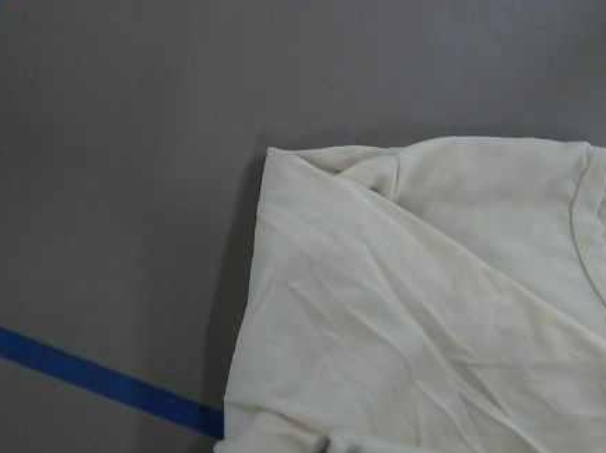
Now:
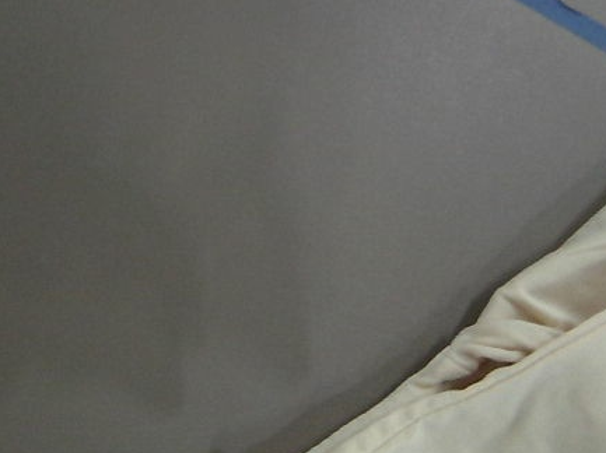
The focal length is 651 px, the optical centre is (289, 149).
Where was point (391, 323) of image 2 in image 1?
out of view
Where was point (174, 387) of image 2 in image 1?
out of view
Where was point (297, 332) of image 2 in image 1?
out of view
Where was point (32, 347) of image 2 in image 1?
out of view
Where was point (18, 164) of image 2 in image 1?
out of view
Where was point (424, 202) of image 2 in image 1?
out of view
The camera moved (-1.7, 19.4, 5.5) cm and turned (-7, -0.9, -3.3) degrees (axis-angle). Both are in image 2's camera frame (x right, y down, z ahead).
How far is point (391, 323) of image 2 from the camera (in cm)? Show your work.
Same point in image 1: out of view, so can't triangulate
Estimated depth ~ 20.9 cm
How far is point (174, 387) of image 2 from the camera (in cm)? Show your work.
Same point in image 1: out of view, so can't triangulate
Estimated depth ~ 18.9 cm
